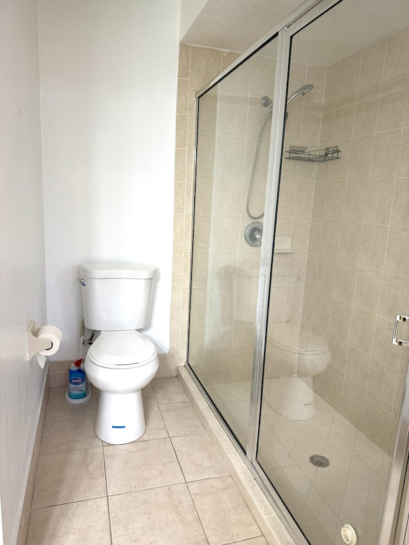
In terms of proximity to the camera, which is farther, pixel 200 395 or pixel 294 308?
pixel 200 395

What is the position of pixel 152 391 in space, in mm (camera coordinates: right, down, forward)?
(-327, 750, 2611)

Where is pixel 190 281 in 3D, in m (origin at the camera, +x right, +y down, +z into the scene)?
(-0.10, 0.06, 2.75)

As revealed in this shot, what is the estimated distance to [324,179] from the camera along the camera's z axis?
1.45 m

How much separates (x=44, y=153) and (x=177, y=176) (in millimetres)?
780

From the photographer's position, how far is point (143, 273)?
2.41 metres

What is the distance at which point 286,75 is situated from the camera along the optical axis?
153 centimetres

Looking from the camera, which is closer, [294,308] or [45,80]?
[294,308]

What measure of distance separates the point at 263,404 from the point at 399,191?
101 cm

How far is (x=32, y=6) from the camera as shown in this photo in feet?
6.63

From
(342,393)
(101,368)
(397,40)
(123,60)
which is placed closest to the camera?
(397,40)

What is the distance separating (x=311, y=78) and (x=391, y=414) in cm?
113

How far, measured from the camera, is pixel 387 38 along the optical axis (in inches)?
47.7

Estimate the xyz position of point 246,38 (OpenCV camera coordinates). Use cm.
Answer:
(24, -132, 234)

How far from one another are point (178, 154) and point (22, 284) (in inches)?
54.9

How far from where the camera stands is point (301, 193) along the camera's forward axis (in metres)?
1.53

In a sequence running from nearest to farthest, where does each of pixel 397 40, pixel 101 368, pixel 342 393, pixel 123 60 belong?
pixel 397 40 < pixel 342 393 < pixel 101 368 < pixel 123 60

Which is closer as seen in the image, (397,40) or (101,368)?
(397,40)

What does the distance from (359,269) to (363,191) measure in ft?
0.83

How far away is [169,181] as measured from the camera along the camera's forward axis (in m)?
2.61

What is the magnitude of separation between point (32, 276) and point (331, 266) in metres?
1.31

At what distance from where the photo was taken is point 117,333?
236cm

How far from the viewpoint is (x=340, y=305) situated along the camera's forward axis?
1.44m
